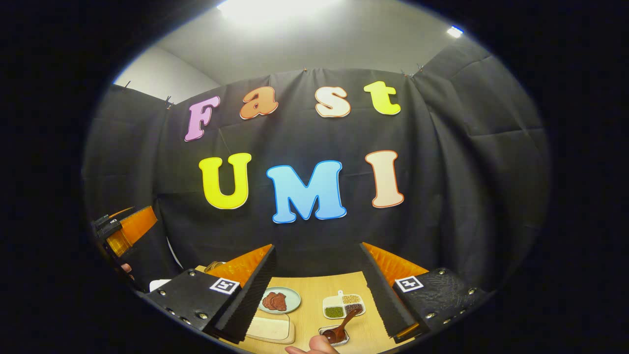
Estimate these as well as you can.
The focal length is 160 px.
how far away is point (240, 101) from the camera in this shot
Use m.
0.724 metres

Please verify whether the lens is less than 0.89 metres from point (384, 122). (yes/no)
yes

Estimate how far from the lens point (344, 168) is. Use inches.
27.1 inches

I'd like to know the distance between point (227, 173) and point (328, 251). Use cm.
64.0 centimetres

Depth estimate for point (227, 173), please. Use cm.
68.7 centimetres

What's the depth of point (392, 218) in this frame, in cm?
66.4 centimetres

